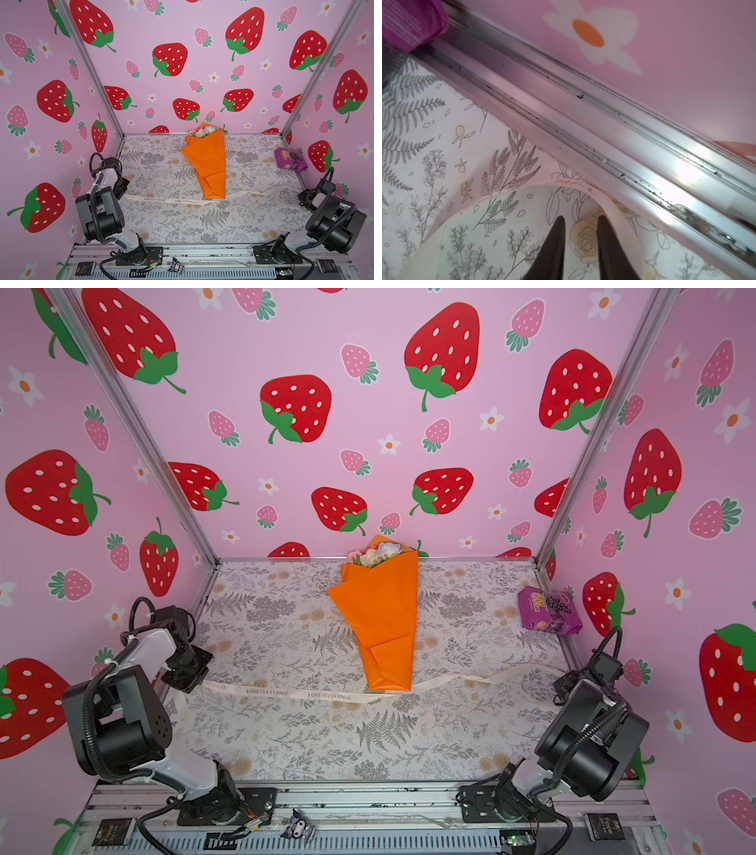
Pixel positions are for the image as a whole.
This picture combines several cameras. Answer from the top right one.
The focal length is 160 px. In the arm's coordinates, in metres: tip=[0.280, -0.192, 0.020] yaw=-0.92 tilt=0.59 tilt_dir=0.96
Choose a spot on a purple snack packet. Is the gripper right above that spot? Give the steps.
Purple snack packet: at (396, 21)
Going straight down, the gripper lands at: (582, 219)
Gap right in the image ≈ -0.142 m
Gap up in the image ≈ 0.137 m
Image right, in the arm's axes = (cos(yaw), sin(yaw)) = (cos(-0.92), sin(-0.92)) = (0.606, -0.796)
Image up, in the arm's axes = (-sin(yaw), cos(yaw)) = (0.796, 0.606)
Move = gap right × image right + gap up × image up = -0.142 × (0.606, -0.796) + 0.137 × (0.796, 0.606) = (0.023, 0.196) m
Target = tip + move = (0.280, -0.192) + (0.023, 0.196) = (0.303, 0.004) m
Length of the move = √(0.023² + 0.196²) = 0.197 m
Lined up (within 0.02 m)? 0.197 ≥ 0.02, so no
